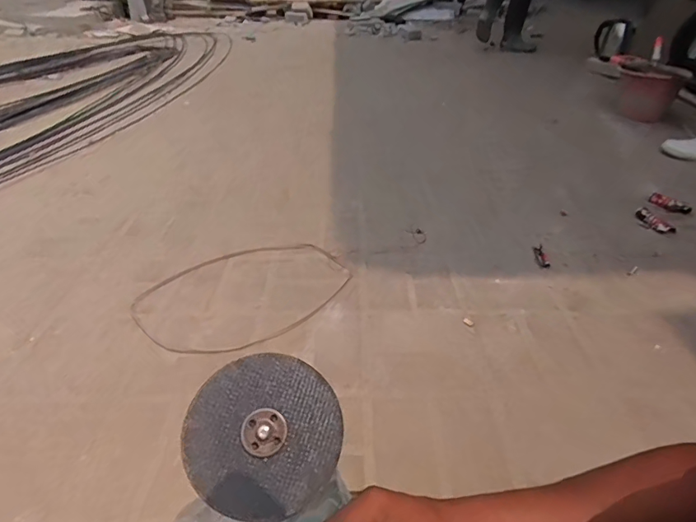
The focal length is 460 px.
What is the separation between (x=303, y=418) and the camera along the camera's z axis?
0.31 meters

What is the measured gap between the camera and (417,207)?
1.71 meters

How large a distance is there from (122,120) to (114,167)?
721 mm

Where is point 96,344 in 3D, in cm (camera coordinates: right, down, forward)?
(-49.3, 16.5, 92.8)

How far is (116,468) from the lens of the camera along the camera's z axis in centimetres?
70.9

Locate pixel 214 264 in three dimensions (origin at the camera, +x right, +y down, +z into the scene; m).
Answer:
(-0.326, 0.009, 1.145)

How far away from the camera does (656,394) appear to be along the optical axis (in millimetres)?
786

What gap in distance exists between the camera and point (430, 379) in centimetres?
82.2

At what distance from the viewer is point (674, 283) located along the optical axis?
3.344ft

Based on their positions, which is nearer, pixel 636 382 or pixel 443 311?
pixel 636 382

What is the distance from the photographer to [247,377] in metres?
0.31

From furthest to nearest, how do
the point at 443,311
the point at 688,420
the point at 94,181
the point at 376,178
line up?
the point at 376,178, the point at 94,181, the point at 443,311, the point at 688,420

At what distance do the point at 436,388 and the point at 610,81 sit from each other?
2001 millimetres

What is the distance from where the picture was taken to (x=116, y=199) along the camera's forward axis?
1.43 meters

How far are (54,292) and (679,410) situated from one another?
1266mm

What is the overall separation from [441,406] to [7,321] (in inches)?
35.49

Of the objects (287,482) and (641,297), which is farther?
(641,297)

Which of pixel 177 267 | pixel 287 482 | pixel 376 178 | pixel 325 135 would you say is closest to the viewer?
pixel 287 482

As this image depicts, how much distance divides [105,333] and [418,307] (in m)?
0.65

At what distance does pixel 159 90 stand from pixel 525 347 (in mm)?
2421

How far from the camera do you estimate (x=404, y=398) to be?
79.3cm

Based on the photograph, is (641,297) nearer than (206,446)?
No

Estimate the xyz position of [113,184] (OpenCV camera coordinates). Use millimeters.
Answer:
(-742, -244, 1493)
